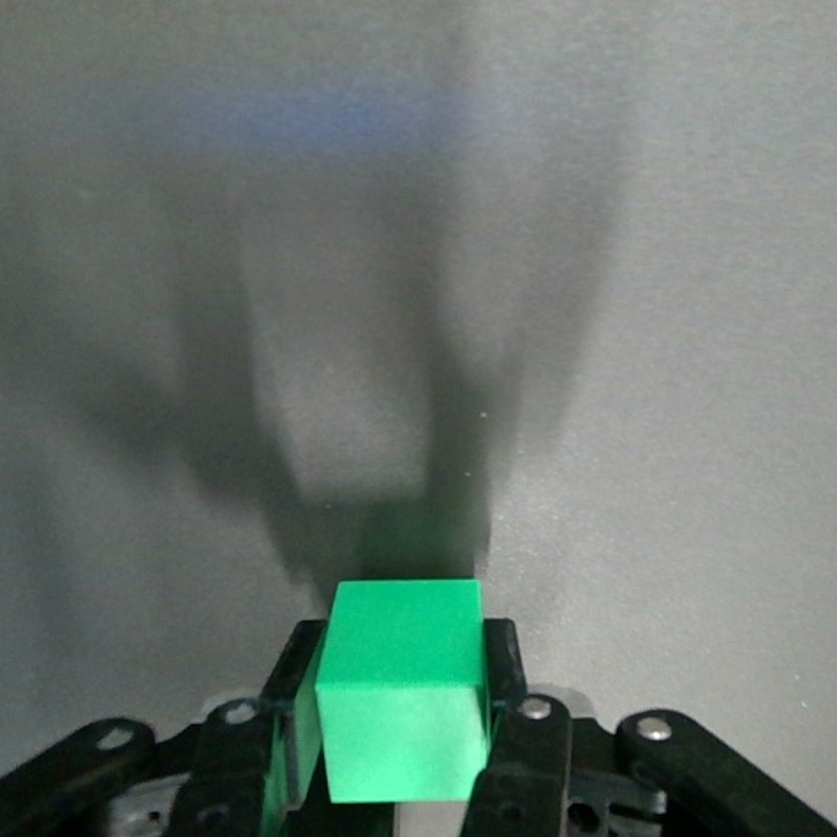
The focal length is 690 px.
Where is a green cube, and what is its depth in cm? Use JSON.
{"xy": [402, 677], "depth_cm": 13.6}
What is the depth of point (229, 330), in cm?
14.3
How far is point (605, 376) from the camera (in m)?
0.15
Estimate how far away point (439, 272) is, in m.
0.14
